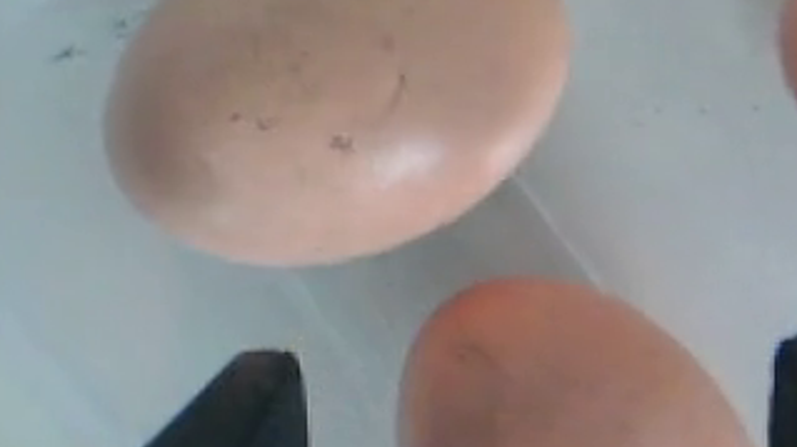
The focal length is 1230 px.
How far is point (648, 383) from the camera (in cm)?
14.4
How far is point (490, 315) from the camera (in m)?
0.152
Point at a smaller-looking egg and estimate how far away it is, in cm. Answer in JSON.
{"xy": [351, 76], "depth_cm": 13.7}
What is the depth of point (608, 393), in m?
0.142
